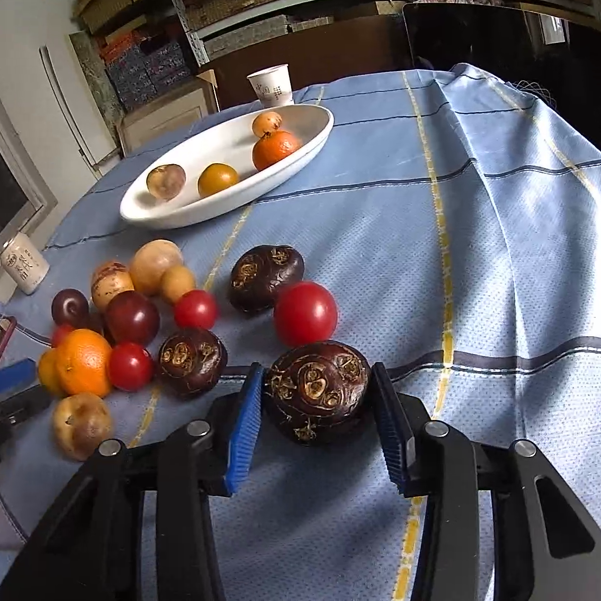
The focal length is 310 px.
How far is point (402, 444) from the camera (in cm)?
7.0
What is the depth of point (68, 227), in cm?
42.7
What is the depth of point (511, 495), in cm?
4.9
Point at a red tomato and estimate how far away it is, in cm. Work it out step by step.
Position in the image: (306, 314)
Edge pixels: (274, 320), (336, 305)
Apparent size = √((336 - 274)² + (320 - 305)²) = 64 px
Physical size ≈ 3.1 cm
Depth = focal length · physical size / apparent size = 310 · 3.1 / 64 = 15.0 cm
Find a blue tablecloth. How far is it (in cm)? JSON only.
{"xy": [541, 253], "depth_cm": 15.0}
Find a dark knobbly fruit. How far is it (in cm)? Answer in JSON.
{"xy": [317, 392], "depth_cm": 10.5}
